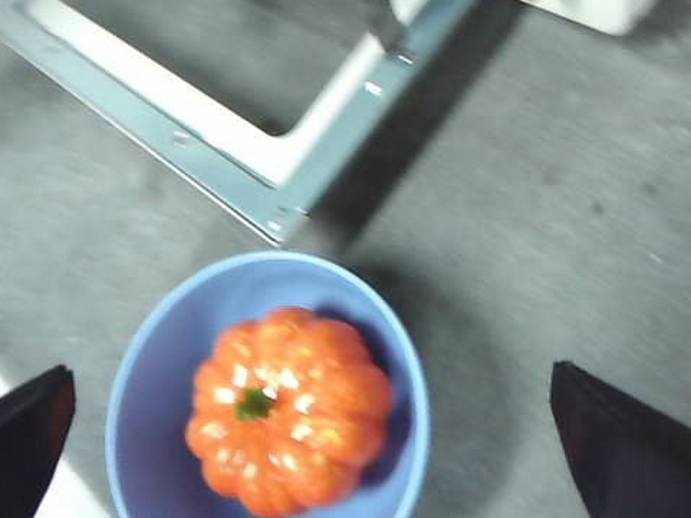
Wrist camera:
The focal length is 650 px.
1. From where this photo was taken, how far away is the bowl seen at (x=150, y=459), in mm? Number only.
279
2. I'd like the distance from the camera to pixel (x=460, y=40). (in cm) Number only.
33.2
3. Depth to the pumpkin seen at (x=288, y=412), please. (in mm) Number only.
244
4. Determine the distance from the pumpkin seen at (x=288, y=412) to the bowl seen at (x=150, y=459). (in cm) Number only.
7.7
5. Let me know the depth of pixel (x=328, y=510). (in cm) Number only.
27.8
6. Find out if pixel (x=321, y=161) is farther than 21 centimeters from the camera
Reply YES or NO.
YES
